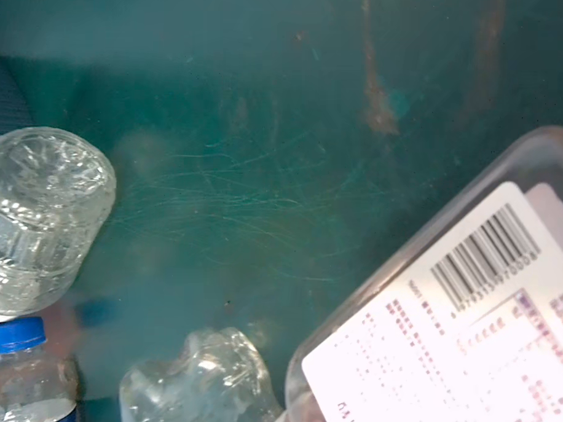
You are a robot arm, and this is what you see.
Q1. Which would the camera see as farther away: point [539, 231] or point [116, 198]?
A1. Point [116, 198].

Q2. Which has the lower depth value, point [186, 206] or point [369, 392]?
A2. Point [369, 392].

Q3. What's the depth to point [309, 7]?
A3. About 0.177 m.

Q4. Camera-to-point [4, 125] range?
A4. About 0.374 m.

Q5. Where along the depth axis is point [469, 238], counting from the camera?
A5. About 0.094 m.

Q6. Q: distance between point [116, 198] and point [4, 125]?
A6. About 0.120 m.

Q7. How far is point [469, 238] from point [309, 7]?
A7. About 0.122 m.

